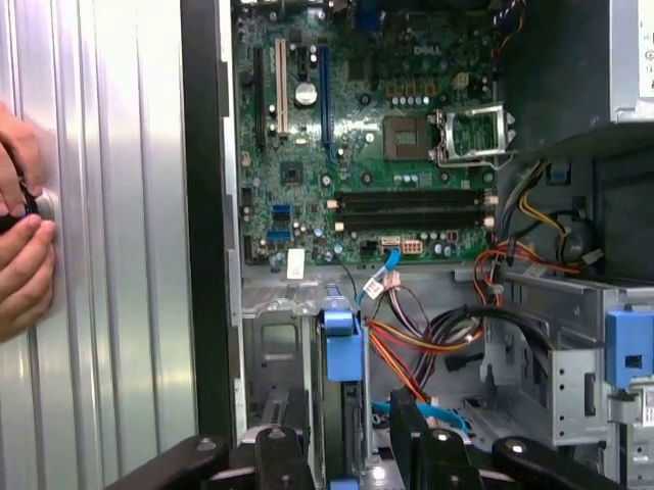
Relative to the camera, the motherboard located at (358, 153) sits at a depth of 38.3 centimeters.
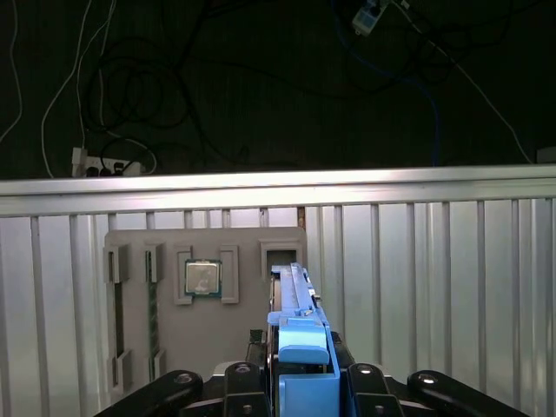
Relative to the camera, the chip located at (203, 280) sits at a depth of 34.6 centimeters.
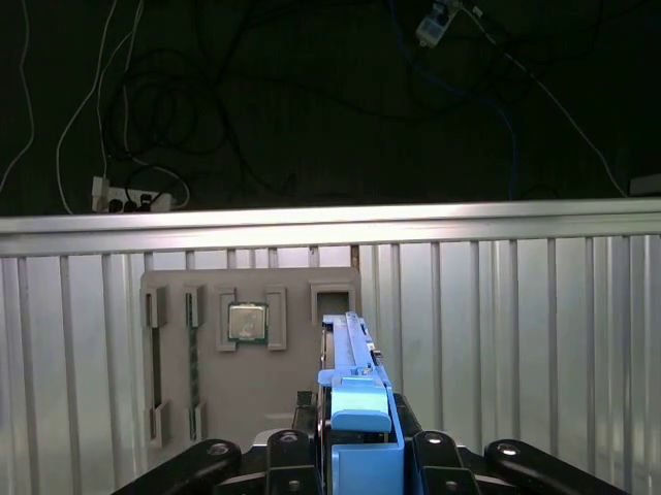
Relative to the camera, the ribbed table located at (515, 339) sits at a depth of 41.3 centimeters.
